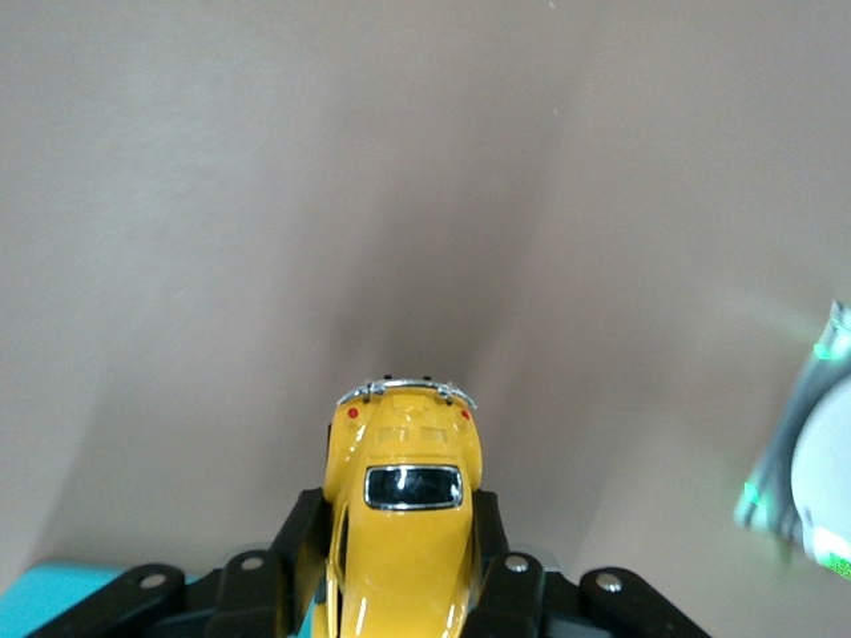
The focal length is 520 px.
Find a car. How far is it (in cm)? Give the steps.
Pixel: (403, 464)
Opposite edges: (332, 507), (472, 509)
Apparent size = √((472 − 332)² + (509 − 507)²) = 140 px
Actual size ≈ 3.9 cm
Distance = focal length × actual size ÷ apparent size = 520 × 3.9 ÷ 140 = 14.5 cm
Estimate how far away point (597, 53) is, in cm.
29.1
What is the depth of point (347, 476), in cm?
14.3
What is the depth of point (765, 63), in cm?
32.1
